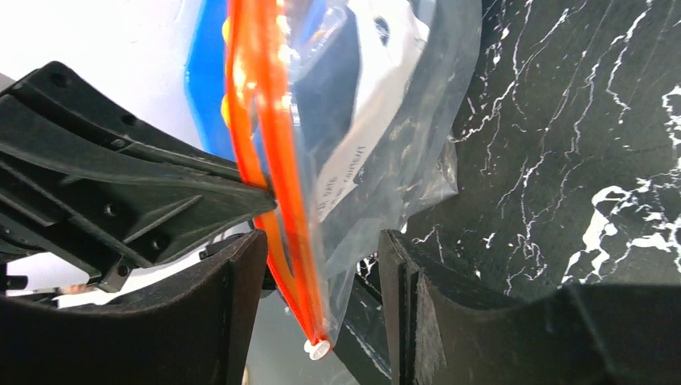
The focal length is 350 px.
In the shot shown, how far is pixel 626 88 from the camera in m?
0.240

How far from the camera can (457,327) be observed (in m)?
0.064

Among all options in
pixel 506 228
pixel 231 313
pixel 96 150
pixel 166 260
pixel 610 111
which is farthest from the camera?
pixel 506 228

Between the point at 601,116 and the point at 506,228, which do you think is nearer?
the point at 601,116

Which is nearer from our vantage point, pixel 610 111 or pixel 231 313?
pixel 231 313

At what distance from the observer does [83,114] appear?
160mm

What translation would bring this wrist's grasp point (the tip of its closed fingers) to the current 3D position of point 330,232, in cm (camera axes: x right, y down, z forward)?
(0.3, 0.2, 3.8)

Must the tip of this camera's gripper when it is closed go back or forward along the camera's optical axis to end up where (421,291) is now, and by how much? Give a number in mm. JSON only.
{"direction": "back", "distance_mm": 59}

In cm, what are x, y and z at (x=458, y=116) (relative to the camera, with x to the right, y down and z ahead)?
(11.5, -7.8, 34.0)

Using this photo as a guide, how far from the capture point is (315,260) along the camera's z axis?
182 mm

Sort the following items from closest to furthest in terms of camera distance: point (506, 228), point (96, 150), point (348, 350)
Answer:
point (96, 150)
point (506, 228)
point (348, 350)

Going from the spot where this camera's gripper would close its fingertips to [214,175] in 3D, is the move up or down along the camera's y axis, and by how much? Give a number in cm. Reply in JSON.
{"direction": "up", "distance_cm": 2.7}

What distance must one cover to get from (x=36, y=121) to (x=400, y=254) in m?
0.160

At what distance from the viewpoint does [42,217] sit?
151 mm

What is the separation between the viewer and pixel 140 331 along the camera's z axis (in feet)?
0.181

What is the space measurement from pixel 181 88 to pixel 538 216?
0.599m

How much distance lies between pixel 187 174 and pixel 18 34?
527mm

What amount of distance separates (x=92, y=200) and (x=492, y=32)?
0.332 meters

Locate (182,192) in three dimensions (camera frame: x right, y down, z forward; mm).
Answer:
(-76, -2, 167)

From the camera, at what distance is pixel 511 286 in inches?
11.89

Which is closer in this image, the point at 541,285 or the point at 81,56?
the point at 541,285

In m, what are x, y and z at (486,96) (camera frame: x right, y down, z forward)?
(0.133, -0.091, 0.318)

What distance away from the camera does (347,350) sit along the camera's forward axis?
470 millimetres

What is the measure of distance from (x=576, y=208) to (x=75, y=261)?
326 mm

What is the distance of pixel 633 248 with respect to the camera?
238mm

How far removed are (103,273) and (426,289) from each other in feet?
0.555

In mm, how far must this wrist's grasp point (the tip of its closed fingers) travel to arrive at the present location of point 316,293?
57
